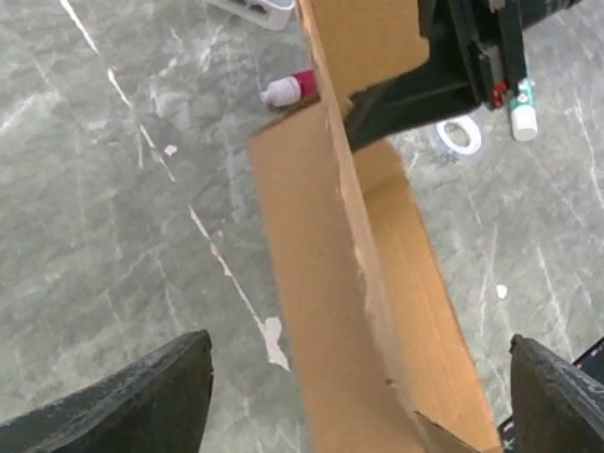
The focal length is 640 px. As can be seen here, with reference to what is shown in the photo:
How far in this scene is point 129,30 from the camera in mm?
435

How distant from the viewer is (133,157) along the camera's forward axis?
0.396 meters

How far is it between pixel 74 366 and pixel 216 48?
232 millimetres

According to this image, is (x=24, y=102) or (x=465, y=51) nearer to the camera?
(x=465, y=51)

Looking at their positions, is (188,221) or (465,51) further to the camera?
(188,221)

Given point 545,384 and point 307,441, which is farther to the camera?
point 307,441

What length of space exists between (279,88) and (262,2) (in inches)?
2.65

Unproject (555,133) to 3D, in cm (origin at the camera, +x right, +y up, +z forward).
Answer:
(22.2, 8.1, 54.2)

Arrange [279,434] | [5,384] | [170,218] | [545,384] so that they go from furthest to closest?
[170,218]
[279,434]
[5,384]
[545,384]

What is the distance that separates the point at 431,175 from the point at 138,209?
210mm

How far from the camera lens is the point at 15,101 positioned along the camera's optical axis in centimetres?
38.7

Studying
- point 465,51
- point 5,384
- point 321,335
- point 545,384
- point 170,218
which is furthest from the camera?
point 170,218

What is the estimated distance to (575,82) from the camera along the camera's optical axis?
58.4 centimetres

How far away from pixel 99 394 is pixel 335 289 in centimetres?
17.7

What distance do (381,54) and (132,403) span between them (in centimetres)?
21.7

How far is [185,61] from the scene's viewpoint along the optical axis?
0.440 metres

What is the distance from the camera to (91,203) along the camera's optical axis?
0.375 metres

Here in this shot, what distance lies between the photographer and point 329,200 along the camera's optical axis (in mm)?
293

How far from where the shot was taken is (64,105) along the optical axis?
396mm

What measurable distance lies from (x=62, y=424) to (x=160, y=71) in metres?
0.363

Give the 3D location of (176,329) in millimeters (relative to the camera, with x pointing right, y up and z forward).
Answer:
(-67, -57, 359)

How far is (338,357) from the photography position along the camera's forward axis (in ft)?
0.869

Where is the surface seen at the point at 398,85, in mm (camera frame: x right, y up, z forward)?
(49, 70, 318)
